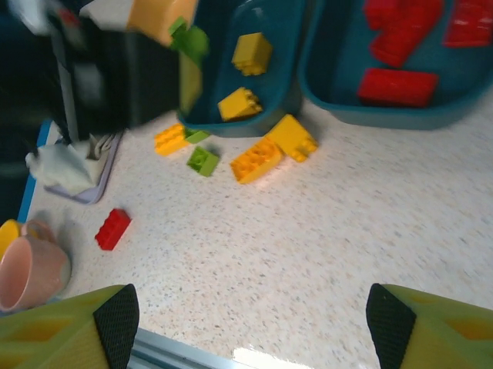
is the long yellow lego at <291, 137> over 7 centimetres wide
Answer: no
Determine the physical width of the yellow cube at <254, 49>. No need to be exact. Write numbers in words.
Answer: five centimetres
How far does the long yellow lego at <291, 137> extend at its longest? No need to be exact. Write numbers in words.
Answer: five centimetres
